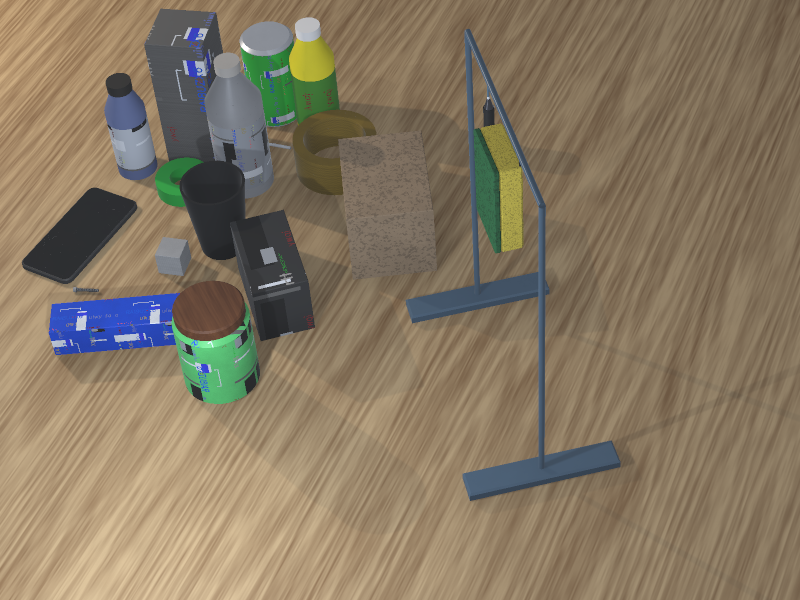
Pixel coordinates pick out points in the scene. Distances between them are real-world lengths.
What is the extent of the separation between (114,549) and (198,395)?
20.2cm

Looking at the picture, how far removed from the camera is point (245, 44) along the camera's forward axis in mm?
2062

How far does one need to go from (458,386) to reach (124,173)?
1.766 ft

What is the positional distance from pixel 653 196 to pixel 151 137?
61.4 cm

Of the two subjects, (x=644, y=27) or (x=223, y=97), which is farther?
(x=644, y=27)

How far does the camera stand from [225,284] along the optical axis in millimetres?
1792

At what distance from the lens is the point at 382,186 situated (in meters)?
1.910

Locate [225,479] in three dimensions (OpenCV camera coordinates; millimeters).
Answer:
(-182, 187, 1762)

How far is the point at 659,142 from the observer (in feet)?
6.817

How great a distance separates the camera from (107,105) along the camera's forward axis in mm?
2020

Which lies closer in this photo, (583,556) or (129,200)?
(583,556)

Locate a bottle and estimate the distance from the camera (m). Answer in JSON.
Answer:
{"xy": [129, 129], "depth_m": 2.028}

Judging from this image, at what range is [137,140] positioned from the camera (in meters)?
2.045

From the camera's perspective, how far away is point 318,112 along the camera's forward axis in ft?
6.838

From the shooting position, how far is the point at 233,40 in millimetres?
2267

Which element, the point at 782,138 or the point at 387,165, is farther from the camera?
the point at 782,138

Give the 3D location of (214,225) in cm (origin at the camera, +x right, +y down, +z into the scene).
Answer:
(-21.2, -8.5, 193.2)

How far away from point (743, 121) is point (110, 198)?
784 millimetres
